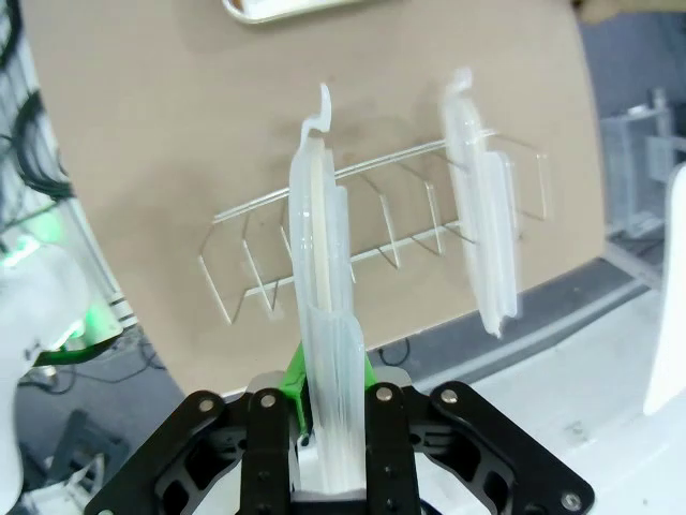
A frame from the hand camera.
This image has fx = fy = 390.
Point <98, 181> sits 34.6 cm from the camera.
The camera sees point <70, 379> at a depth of 140.3 cm.
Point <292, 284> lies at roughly 41.8 cm from the camera.
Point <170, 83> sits 32.2 cm from the camera.
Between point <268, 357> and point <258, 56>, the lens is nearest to point <258, 56>.
